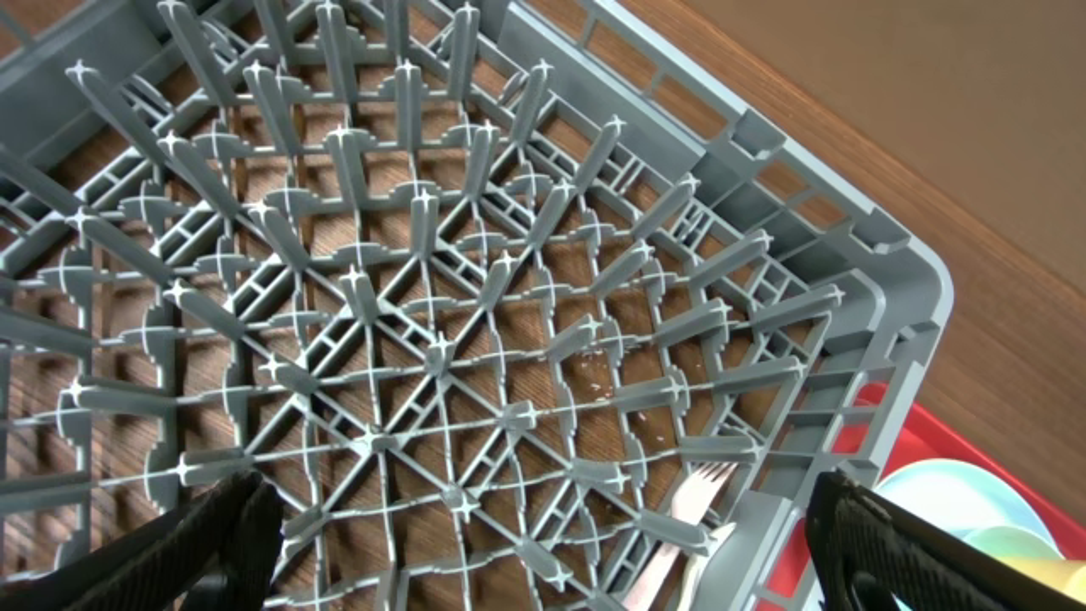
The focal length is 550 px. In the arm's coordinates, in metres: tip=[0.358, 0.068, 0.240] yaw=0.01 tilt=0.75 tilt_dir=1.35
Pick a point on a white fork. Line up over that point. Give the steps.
White fork: at (689, 499)
Spot straight below the gripper: (454, 472)
Offset right in the image ≈ 0.139 m
Offset up in the image ≈ -0.014 m
Image right, in the arm's axes = (cos(yaw), sin(yaw)) = (cos(0.01), sin(0.01)) = (1.000, 0.010)
Image up, in the arm's axes = (-sin(yaw), cos(yaw)) = (-0.010, 1.000)
Move = offset right × image right + offset up × image up = 0.139 × (1.000, 0.010) + (-0.014) × (-0.010, 1.000) = (0.139, -0.013) m
Goal = tip + move = (0.358, 0.068) + (0.139, -0.013) = (0.497, 0.055) m
Length of the move = √(0.139² + (-0.013)²) = 0.140 m
Already lined up (within 0.02 m)? 0.140 ≥ 0.02, so no
